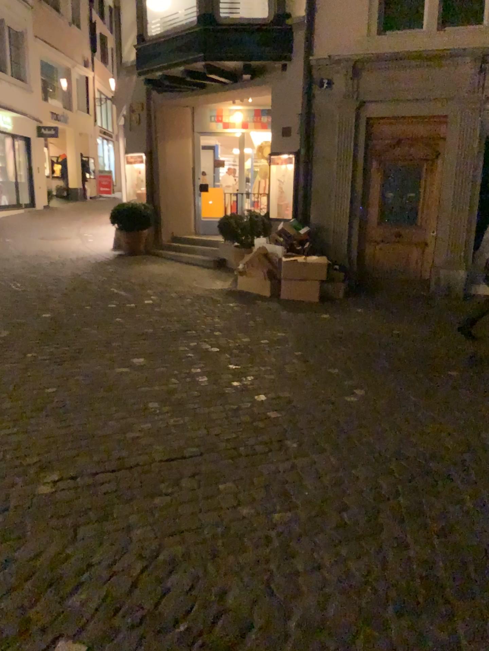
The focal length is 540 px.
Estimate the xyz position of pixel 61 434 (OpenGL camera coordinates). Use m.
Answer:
(-1.03, -0.66, -3.06)

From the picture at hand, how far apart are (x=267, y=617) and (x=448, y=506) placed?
110 cm

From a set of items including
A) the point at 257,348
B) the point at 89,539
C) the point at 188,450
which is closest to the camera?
the point at 89,539

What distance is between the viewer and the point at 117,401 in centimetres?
354

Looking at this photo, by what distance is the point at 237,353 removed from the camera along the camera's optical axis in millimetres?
4672

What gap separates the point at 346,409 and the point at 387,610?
1779 millimetres

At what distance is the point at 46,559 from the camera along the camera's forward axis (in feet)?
6.73

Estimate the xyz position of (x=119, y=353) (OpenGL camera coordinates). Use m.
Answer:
(-1.03, -0.29, -4.53)

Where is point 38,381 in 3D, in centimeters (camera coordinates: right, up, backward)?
(-146, -45, -387)

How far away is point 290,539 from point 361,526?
1.06 ft

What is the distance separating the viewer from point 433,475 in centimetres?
274

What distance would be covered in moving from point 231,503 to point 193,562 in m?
0.43

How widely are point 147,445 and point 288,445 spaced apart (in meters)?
0.78

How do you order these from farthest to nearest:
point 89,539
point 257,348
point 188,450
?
1. point 257,348
2. point 188,450
3. point 89,539

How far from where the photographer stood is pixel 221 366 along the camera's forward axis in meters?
4.32

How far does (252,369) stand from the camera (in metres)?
4.30

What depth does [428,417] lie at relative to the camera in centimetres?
350

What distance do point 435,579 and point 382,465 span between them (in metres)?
0.85

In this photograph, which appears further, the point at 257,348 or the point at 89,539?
the point at 257,348

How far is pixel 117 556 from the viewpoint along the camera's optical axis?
207 cm

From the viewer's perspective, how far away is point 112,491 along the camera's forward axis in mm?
2510
